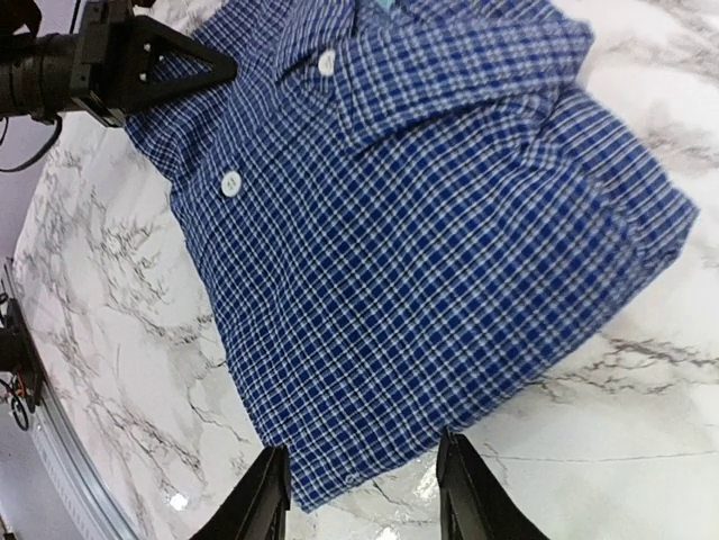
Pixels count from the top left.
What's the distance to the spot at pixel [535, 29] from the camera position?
Its depth is about 5.3 inches.
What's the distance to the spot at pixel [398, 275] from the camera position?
Its depth is about 6.4 inches.
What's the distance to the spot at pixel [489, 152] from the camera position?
Its depth is about 6.0 inches.
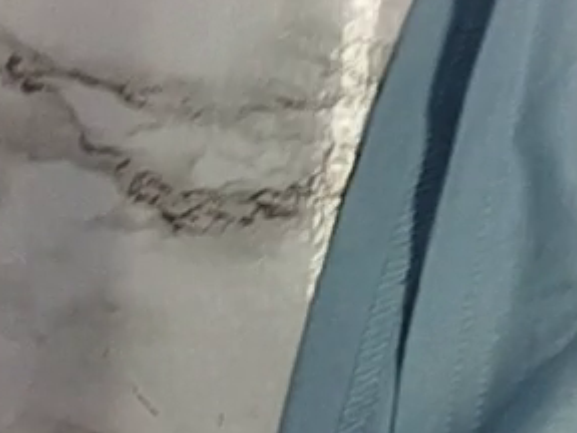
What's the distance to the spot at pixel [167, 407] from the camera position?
Its depth is about 5.5 inches.
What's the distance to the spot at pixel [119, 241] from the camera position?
Its depth is about 5.4 inches.
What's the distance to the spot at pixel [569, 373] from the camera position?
Its depth is about 6.0 inches.
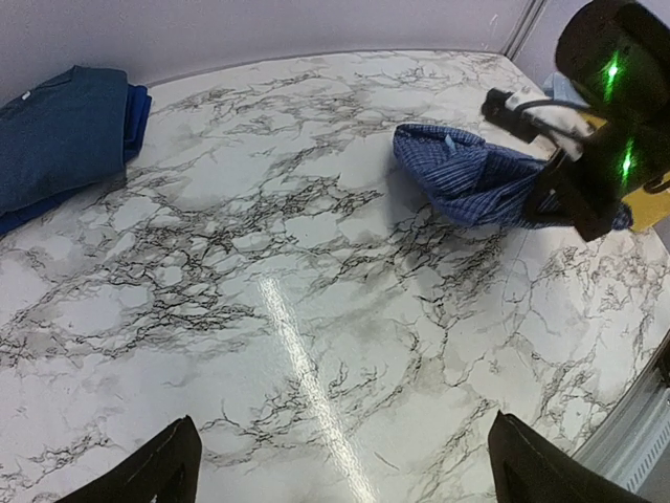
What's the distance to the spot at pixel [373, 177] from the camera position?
Its depth is about 16.9 inches.
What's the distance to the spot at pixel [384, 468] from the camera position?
Its depth is about 10.8 inches.
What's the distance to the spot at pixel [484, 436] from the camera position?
Its depth is about 11.8 inches.
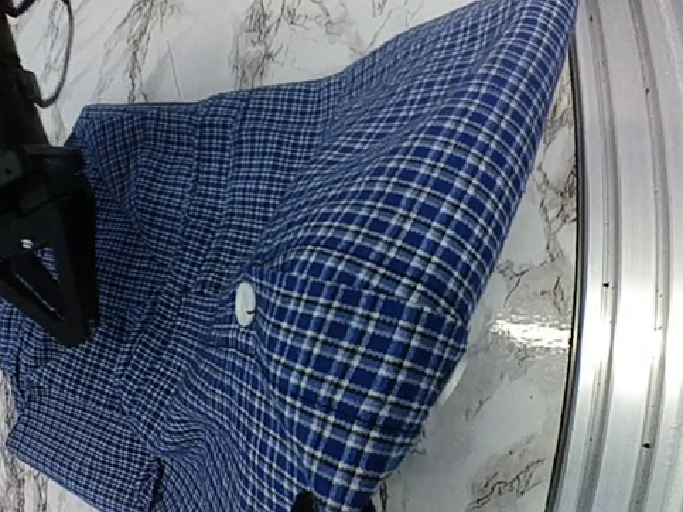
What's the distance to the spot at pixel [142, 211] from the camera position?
Its depth is about 11.7 inches.
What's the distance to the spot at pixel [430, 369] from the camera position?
Its depth is about 3.1 inches.
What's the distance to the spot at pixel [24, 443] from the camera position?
Its depth is about 11.1 inches.
